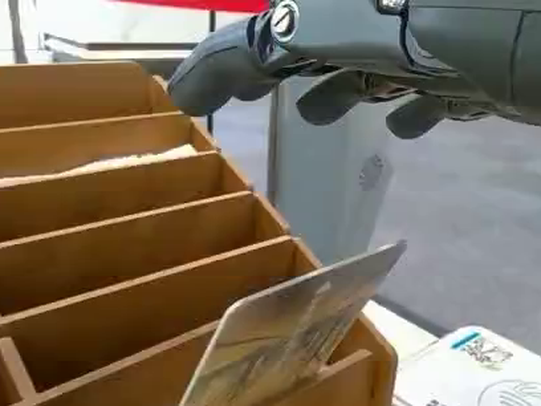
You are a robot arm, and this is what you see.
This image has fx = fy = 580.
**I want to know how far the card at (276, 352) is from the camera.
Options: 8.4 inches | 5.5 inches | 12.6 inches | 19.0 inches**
5.5 inches

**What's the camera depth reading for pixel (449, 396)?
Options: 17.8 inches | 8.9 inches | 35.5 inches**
8.9 inches

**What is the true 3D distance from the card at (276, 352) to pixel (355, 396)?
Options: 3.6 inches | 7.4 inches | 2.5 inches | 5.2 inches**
2.5 inches

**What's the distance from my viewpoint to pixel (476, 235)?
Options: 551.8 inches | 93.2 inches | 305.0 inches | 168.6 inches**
93.2 inches

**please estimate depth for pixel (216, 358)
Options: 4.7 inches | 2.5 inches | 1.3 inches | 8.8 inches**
4.7 inches

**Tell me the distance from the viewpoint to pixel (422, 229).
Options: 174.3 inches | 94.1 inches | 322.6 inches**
94.1 inches

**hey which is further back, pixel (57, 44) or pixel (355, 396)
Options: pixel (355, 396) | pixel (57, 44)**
pixel (57, 44)

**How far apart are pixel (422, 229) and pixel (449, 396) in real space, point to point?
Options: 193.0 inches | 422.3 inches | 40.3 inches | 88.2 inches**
88.2 inches

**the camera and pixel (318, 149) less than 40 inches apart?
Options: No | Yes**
No

